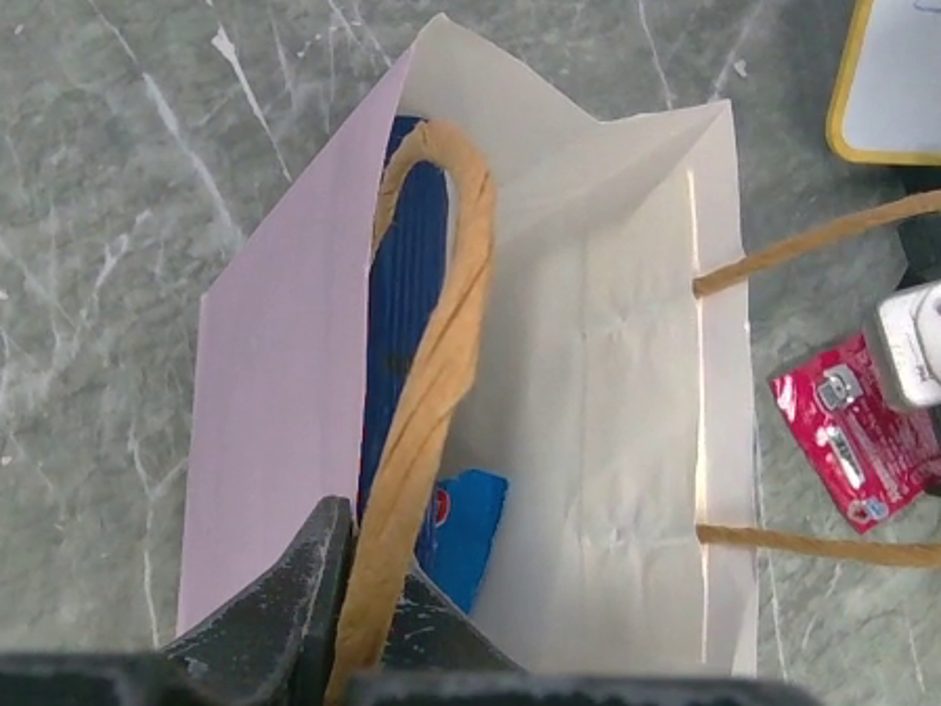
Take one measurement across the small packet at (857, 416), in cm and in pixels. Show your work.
Real span ≈ 8.6 cm
Edge pixels: (818, 355), (911, 501)
Apparent span = √((911 - 818)² + (501 - 355)²) = 173 px
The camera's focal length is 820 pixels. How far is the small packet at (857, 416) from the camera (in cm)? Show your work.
Distance from the camera = focal length · real span / apparent span = 820 · 8.6 / 173 = 40.8 cm
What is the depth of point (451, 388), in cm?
10.9
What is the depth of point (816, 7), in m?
0.46
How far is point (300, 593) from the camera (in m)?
0.10
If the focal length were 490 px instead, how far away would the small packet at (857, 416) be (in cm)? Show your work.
Distance from the camera = focal length · real span / apparent span = 490 · 8.6 / 173 = 24.4 cm
